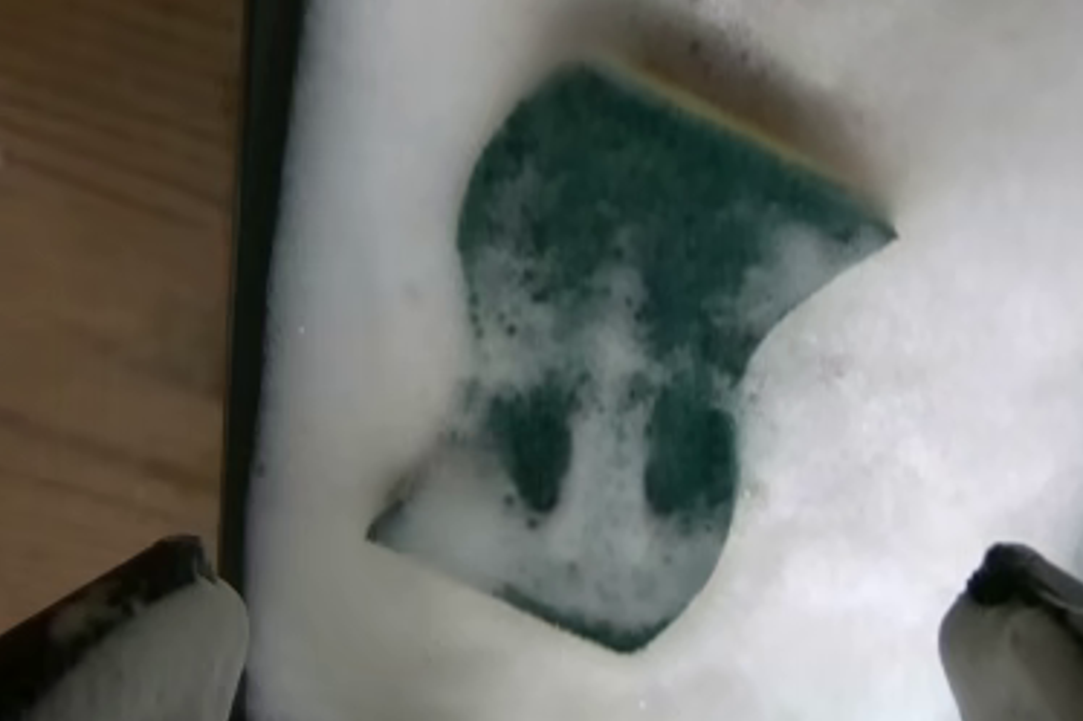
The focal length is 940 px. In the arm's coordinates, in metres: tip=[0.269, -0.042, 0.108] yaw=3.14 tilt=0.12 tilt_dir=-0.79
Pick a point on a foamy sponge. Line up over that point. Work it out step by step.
Foamy sponge: at (652, 230)
Going straight down, the gripper lands at: (631, 245)
Error right in the image ≈ 0.004 m
Error up in the image ≈ 0.003 m
Image right, in the arm's axes = (cos(yaw), sin(yaw)) = (cos(3.14), sin(3.14)) = (-1.000, 0.002)
Image up, in the arm's axes = (-sin(yaw), cos(yaw)) = (-0.002, -1.000)
Move = error right · image right + error up · image up = 0.004 · (-1.000, 0.002) + 0.003 · (-0.002, -1.000) = (-0.004, -0.003) m
Target = tip + move = (0.269, -0.042) + (-0.004, -0.003) = (0.265, -0.045) m
Distance to move = √((-0.004)² + (-0.003)²) = 0.005 m
Already lined up (within 0.02 m)? 0.005 < 0.02, so yes
